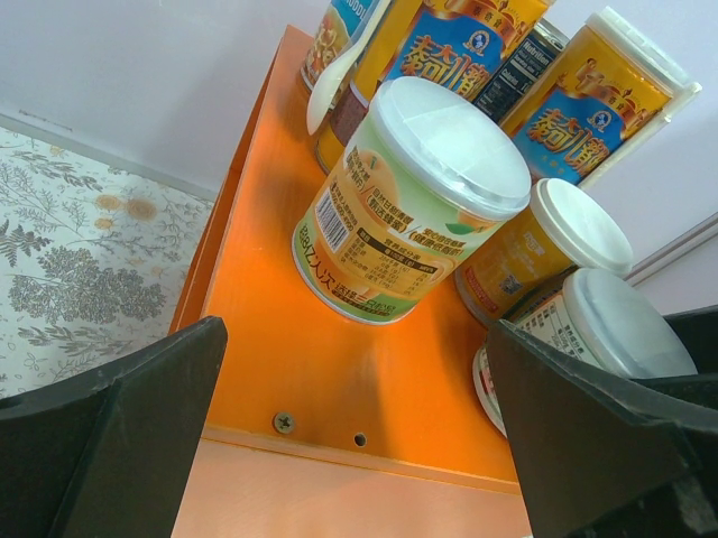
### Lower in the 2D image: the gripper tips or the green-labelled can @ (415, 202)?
The gripper tips

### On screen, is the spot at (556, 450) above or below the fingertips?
Below

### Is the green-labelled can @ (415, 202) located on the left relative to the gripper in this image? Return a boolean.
False

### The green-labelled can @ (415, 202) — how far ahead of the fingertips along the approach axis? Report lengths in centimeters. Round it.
4

